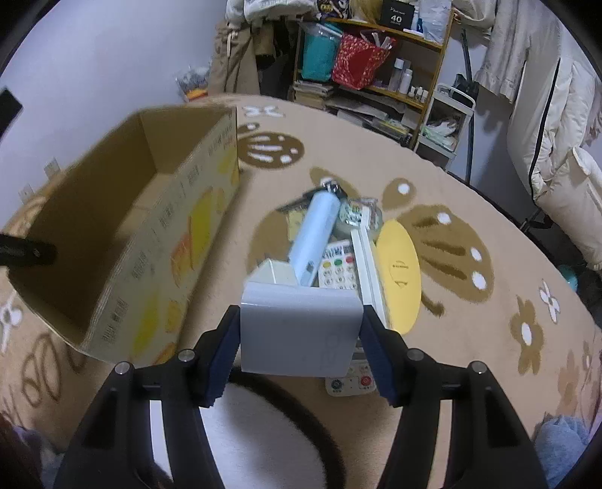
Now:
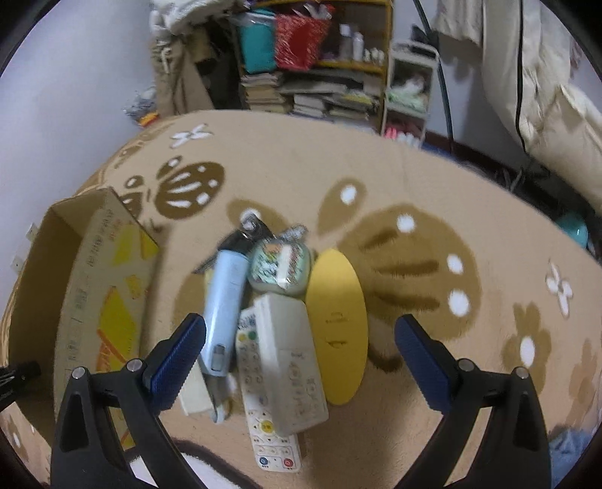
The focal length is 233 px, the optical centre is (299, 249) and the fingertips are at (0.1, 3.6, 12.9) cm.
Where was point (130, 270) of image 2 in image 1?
[223, 185]
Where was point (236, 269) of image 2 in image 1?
[334, 208]
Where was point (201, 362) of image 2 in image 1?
[294, 273]
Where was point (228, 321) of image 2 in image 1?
[321, 245]
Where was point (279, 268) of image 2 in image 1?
[362, 218]
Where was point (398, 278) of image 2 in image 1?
[439, 251]
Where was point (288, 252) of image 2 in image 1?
[368, 210]
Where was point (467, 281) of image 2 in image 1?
[484, 268]
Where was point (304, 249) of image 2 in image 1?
[380, 211]
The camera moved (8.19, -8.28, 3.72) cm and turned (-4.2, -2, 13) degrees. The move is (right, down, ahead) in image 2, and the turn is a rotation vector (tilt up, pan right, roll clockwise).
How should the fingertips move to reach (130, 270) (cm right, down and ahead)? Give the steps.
In image 1: (223, 185)
Lens distortion: too large to triangulate
Estimated depth ~ 18.3 cm
Right of the camera ~ -16.5 cm
Down from the camera ~ 2.0 cm
Offset = (right, down, depth) - fingertips = (-16.5, 2.0, 18.3) - (0.1, 3.6, 12.9) = (-16.6, -1.6, 5.4) cm
Would the fingertips close on that exact spot? no
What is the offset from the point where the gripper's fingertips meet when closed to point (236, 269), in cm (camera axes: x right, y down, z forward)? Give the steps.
In image 1: (334, 208)
Lens distortion: small
With the camera's turn undone = (334, 208) rotated by (4.2, 2, -13) degrees = (331, 182)
Shift in x = 331 - 236 = 95 px
Pixels from centre = 331 - 299 = 32 px
Depth = (focal length * move right - pixels from centre * move ahead) / shift = (233 * 8.19 - 32 * 3.72) / 95 = (1908.27 - 119.04) / 95 = 1789.23 / 95 = 18.8 cm
Right of the camera = (x - centre x) * depth / focal length = (236 - 299) * 18.8 / 233 = -5.1 cm
Down from the camera = (y - centre y) * depth / focal length = (269 - 249) * 18.8 / 233 = 1.6 cm
Offset = (right, down, depth) - fingertips = (-5.1, 1.6, 18.8) - (0.1, 3.6, 12.9) = (-5.2, -2.0, 5.9) cm
Would the fingertips close on that exact spot? no
